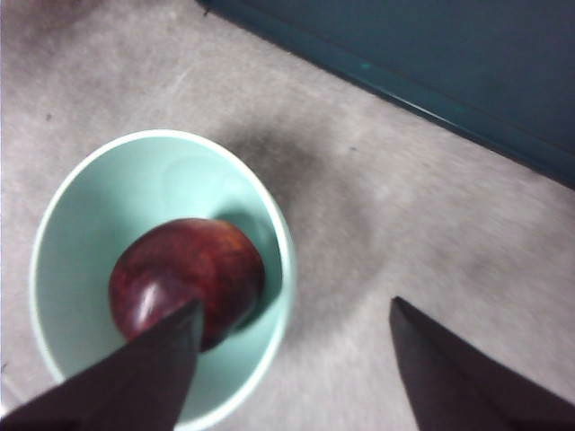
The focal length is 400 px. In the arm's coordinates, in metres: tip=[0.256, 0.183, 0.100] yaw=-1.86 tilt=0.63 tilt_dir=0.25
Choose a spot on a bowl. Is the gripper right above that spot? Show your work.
Bowl: at (166, 193)
Where the gripper would land: (348, 300)
Offset right in the image ≈ -0.094 m
Offset up in the image ≈ 0.054 m
Image right, in the arm's axes = (cos(yaw), sin(yaw)) = (cos(-1.86), sin(-1.86)) = (-0.285, -0.958)
Image up, in the arm's axes = (-sin(yaw), cos(yaw)) = (0.958, -0.285)
Move = offset right × image right + offset up × image up = -0.094 × (-0.285, -0.958) + 0.054 × (0.958, -0.285) = (0.079, 0.075) m
Goal = tip + move = (0.256, 0.183) + (0.079, 0.075) = (0.335, 0.258) m
Length of the move = √(0.079² + 0.075²) = 0.109 m
Lined up (within 0.02 m)? 0.109 ≥ 0.02, so no
